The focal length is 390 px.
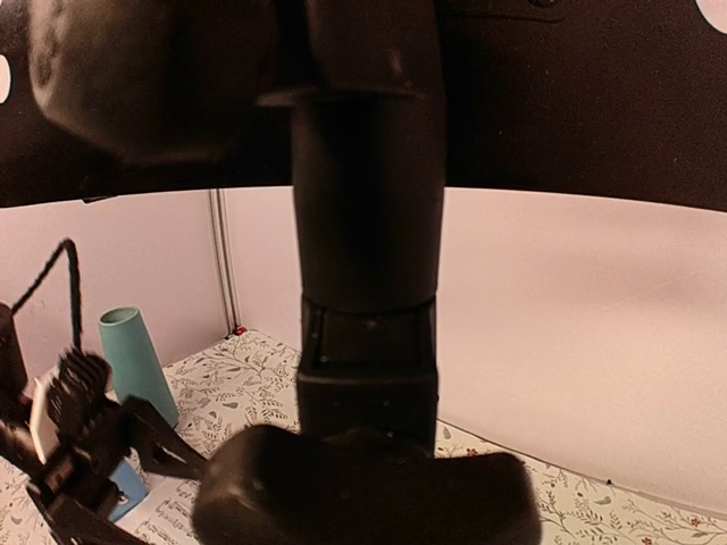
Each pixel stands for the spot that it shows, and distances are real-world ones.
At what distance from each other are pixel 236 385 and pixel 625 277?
0.675 m

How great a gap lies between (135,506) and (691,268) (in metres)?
0.757

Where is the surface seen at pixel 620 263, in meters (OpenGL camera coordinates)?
(0.293, 0.007, -0.378)

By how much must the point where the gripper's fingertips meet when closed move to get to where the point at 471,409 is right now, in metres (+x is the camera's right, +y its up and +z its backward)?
(0.167, -0.167, -0.477)

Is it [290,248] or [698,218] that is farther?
[290,248]

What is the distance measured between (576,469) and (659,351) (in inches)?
9.06

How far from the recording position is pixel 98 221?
25.56 inches

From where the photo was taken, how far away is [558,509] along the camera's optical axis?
0.403m

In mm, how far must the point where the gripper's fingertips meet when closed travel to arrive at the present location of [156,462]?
238

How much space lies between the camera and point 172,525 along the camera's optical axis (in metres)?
0.387

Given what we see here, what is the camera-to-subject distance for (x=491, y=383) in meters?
0.536

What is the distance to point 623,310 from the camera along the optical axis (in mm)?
387

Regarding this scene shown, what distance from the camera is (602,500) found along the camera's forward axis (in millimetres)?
399

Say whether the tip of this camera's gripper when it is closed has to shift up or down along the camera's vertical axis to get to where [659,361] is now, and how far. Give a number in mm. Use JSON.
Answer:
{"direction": "down", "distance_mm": 58}

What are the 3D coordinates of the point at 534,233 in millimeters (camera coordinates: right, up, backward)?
(206, 45, -440)

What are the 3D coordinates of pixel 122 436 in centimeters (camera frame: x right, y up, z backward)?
(-17.7, -12.1, -22.6)

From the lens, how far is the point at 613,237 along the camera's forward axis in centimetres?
37.6

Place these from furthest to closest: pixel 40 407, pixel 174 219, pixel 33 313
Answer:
pixel 174 219 → pixel 33 313 → pixel 40 407

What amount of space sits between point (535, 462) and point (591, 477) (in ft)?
0.310

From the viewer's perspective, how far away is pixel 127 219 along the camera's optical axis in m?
0.701

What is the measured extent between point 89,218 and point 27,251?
145mm

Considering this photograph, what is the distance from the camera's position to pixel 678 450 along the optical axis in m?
0.361

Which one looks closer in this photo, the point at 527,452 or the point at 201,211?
the point at 527,452

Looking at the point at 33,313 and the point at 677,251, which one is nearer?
the point at 677,251

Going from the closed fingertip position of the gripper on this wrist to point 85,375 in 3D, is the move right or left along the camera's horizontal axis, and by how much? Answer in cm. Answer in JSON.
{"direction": "left", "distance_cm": 15.0}

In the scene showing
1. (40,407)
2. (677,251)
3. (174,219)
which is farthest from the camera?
(174,219)

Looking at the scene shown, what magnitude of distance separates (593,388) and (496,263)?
0.707 ft
